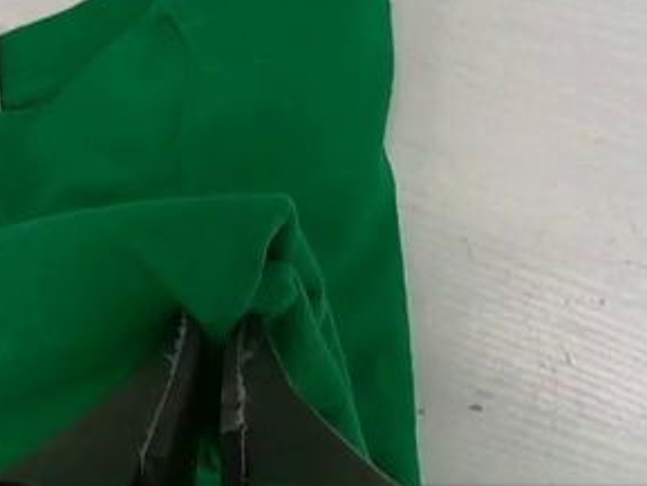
Q: In terms of distance from the camera, by what margin does point (193,187) exceed point (180,402)?
A: 5.8 inches
Q: Determine whether point (182,227) is located at a distance greater than 3.8 inches from the camera.
A: yes
Q: Quick one: depth of point (45,386)?
A: 5.7 inches
